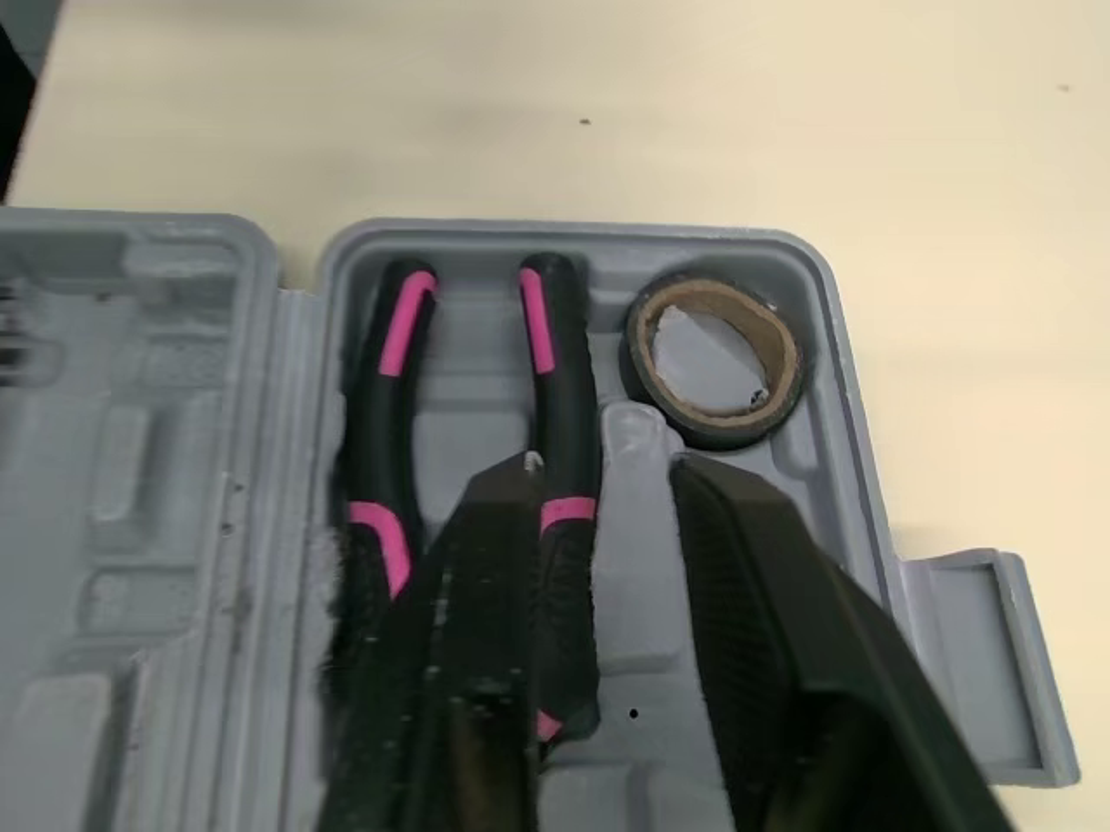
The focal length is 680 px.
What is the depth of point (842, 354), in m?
0.151
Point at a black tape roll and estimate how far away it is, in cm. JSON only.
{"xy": [696, 293], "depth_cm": 16.2}
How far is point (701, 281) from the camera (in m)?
0.161
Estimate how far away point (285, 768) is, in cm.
11.6
